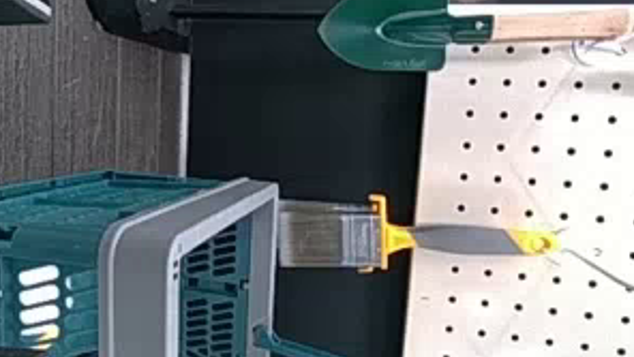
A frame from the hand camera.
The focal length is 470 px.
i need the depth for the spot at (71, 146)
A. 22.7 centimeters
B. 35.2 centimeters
B

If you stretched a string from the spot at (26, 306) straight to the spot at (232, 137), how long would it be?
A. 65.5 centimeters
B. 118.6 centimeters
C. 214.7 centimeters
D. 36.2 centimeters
D

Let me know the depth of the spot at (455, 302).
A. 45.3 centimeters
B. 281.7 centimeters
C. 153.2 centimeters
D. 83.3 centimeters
A

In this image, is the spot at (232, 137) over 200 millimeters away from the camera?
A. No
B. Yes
B

